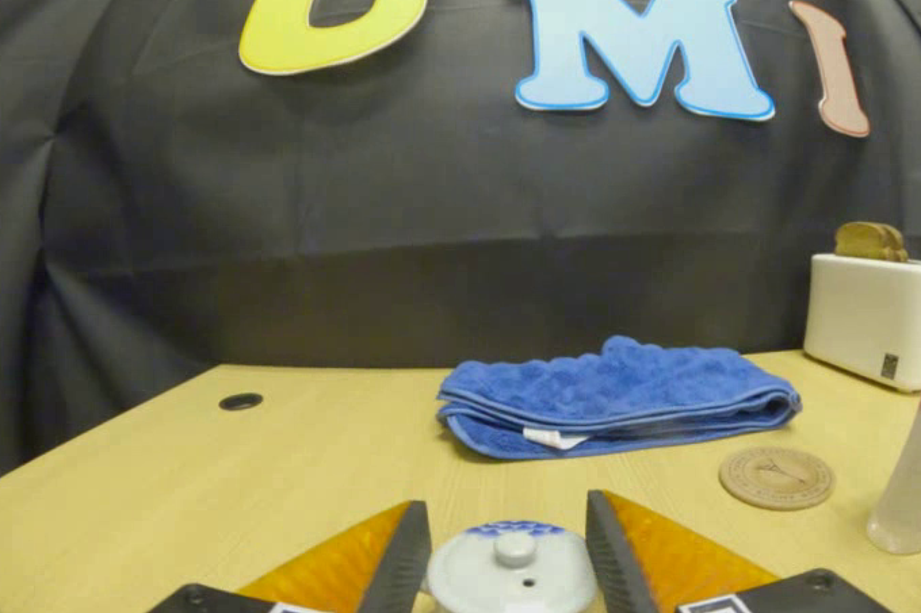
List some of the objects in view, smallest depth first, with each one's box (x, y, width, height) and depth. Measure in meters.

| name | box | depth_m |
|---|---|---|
| round wooden coaster | [719, 448, 115, 62] | 0.258 |
| blue towel | [437, 336, 365, 123] | 0.390 |

